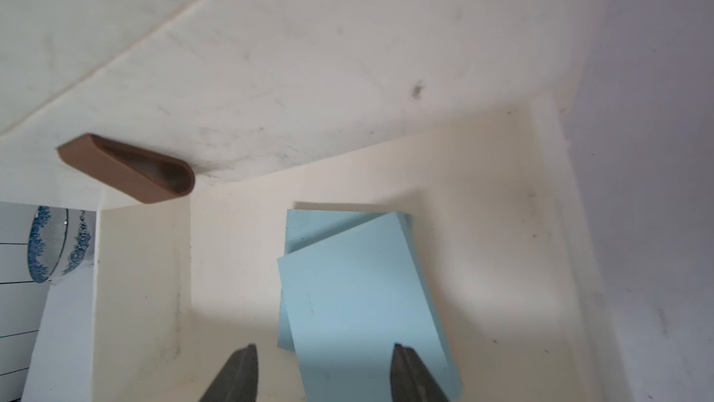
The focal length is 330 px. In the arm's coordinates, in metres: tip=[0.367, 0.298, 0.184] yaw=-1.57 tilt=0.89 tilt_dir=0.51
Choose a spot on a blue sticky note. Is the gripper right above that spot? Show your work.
Blue sticky note: pixel (366, 322)
Where the gripper would land: (397, 336)
Gap right in the image ≈ -0.015 m
Gap up in the image ≈ 0.005 m
Image right, in the arm's axes = (cos(yaw), sin(yaw)) = (cos(-1.57), sin(-1.57)) = (0.001, -1.000)
Image up, in the arm's axes = (-sin(yaw), cos(yaw)) = (1.000, 0.001)
Move = gap right * image right + gap up * image up = -0.015 * (0.001, -1.000) + 0.005 * (1.000, 0.001) = (0.005, 0.015) m
Target = tip + move = (0.367, 0.298) + (0.005, 0.015) = (0.372, 0.313) m
Distance to move = sqrt(0.005^2 + 0.015^2) = 0.016 m
Lined up (within 0.02 m)? 0.016 < 0.02, so yes
